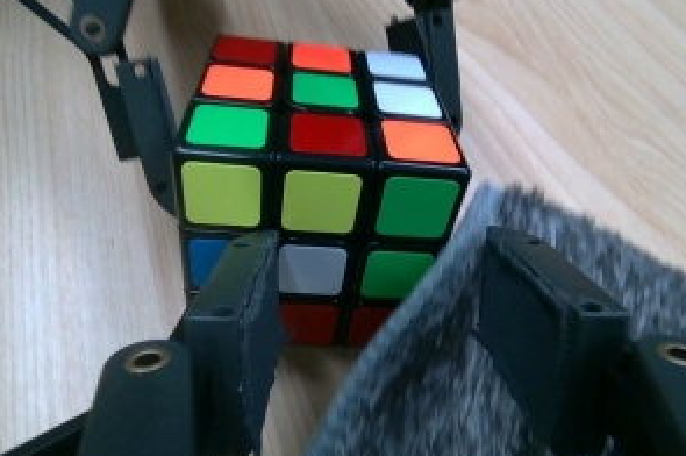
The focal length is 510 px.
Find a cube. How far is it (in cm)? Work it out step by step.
Position in the image: (317, 184)
Endpoints: (177, 181), (457, 207)
Span in the image = sqrt((457 - 177)^2 + (207 - 181)^2) = 281 px
Real span: about 5.1 cm
Depth = focal length * real span / span in the image = 510 * 5.1 / 281 = 9.3 cm
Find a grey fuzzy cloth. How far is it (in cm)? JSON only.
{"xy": [452, 440], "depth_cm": 11.4}
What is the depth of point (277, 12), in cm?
22.3
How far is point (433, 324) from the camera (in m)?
0.112
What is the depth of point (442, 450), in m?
0.114
